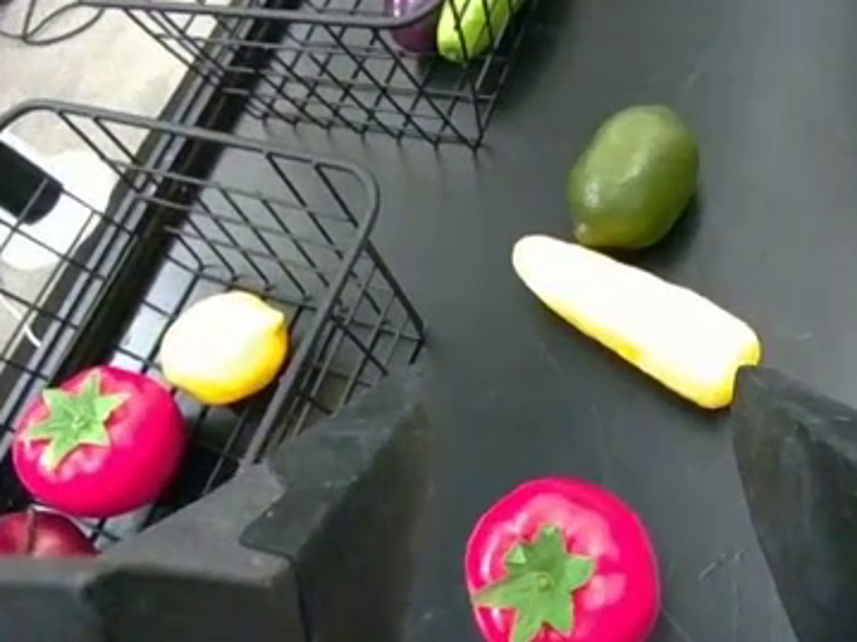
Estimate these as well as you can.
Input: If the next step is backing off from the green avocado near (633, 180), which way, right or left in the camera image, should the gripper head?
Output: left
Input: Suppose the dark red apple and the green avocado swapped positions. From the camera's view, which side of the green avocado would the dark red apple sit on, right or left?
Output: right
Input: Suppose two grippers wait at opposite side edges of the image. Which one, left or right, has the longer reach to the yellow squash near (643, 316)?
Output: left
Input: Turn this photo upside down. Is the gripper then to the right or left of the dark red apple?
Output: left
